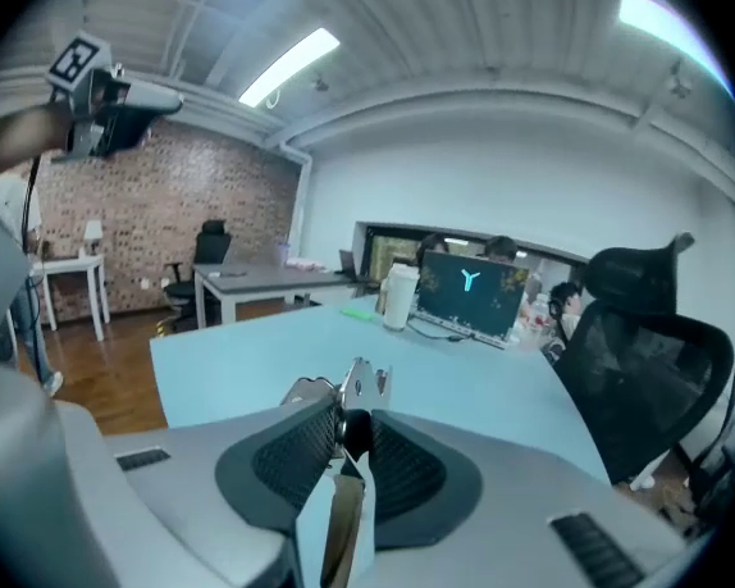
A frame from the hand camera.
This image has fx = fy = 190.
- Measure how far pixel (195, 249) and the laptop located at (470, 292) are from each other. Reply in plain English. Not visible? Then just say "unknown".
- 2.67 meters
